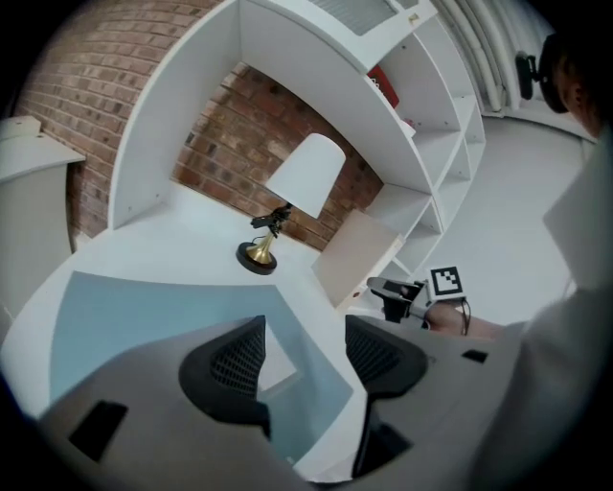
closer to camera (the folder @ (356, 253) vs the point at (290, 205)) = The point at (290, 205).
farther of the point at (218, 125) and the point at (306, 239) = The point at (306, 239).
the point at (353, 296) distance to camera = 46.6 cm.
